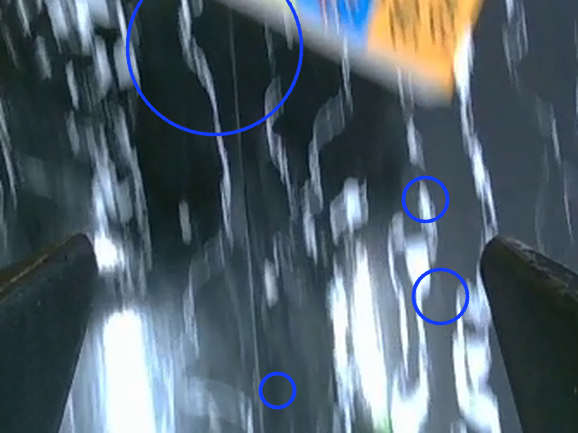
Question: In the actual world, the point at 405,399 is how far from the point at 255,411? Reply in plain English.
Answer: Somewhere around 7.9 centimetres.

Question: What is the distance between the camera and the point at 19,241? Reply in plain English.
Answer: Looks like 27.4 centimetres.

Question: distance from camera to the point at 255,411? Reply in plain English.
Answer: 31.3 centimetres from the camera.

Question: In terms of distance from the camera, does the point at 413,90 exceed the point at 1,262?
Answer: yes

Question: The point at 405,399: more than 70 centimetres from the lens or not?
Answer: no

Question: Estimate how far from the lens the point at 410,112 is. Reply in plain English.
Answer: Looks like 33.9 centimetres.

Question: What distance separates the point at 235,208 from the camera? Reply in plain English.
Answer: 30.7 centimetres.

